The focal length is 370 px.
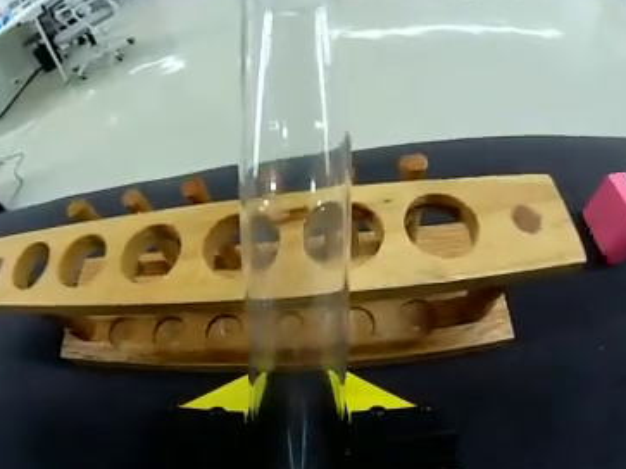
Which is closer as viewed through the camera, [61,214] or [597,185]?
[597,185]

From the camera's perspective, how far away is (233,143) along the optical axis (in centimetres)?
148.3

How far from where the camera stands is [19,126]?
6.631 feet

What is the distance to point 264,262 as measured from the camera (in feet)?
0.284

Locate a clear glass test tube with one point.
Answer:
(294, 187)

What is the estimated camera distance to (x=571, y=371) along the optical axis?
0.141 m

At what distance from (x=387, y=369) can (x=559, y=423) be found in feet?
0.308

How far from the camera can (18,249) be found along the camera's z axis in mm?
117

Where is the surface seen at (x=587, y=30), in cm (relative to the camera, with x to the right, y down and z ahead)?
(226.9, -170.8, 201.0)

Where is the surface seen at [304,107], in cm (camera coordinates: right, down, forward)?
(-0.2, -3.2, 8.9)

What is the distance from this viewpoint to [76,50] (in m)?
2.373

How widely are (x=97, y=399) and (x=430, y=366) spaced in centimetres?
17.6

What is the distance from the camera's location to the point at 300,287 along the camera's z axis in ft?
0.278

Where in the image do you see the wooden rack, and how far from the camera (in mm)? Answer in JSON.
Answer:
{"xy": [502, 235], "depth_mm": 96}

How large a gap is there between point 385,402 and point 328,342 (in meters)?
0.025

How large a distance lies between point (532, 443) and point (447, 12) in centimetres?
272.6

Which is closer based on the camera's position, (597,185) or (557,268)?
(557,268)

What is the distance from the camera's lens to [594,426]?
0.121 m

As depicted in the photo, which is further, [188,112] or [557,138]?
[188,112]
